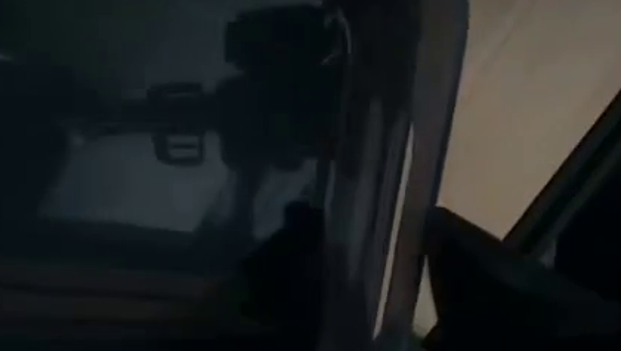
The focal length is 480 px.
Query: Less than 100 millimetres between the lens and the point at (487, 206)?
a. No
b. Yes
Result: a
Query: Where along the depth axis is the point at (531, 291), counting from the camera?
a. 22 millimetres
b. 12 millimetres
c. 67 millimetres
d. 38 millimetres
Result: c
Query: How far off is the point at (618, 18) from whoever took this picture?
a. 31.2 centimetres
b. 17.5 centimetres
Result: b
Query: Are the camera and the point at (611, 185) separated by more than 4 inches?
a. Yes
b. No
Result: a
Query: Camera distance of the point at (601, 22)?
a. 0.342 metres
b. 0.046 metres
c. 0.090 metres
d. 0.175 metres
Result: d
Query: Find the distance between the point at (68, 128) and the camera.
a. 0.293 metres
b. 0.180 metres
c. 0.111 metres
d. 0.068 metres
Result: b
